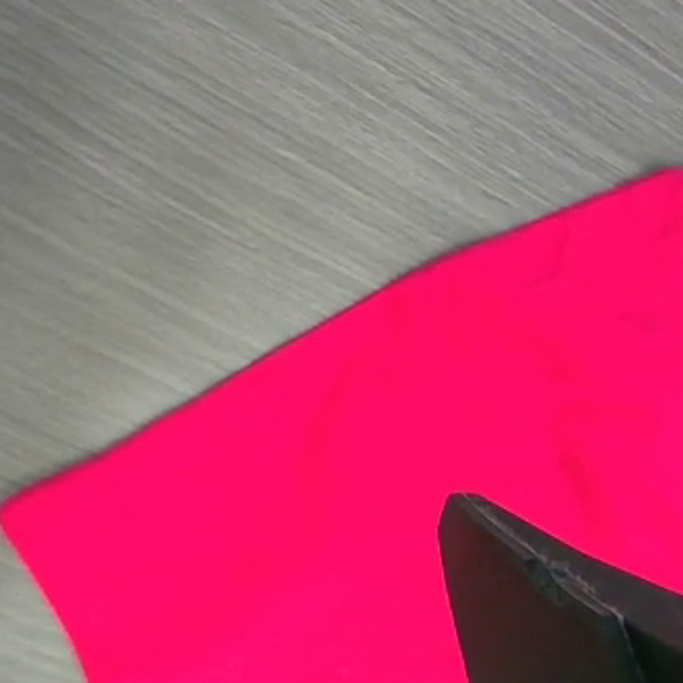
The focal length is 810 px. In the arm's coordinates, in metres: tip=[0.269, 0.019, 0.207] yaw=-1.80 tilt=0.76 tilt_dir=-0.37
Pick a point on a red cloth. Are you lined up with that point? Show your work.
Red cloth: at (653, 371)
Where the gripper would land, going straight down: (166, 393)
Error right in the picture ≈ 0.220 m
Error up in the picture ≈ 0.008 m
Picture right, in the arm's axes = (cos(yaw), sin(yaw)) = (cos(-1.80), sin(-1.80)) = (-0.227, -0.974)
Picture up, in the arm's axes = (-sin(yaw), cos(yaw)) = (0.974, -0.227)
Move = error right × picture right + error up × picture up = 0.220 × (-0.227, -0.974) + 0.008 × (0.974, -0.227) = (-0.042, -0.216) m
New position = tip + move = (0.269, 0.019) + (-0.042, -0.216) = (0.227, -0.197) m
Distance to move = √((-0.042)² + (-0.216)²) = 0.220 m
Lined up (within 0.02 m)? 0.220 ≥ 0.02, so no
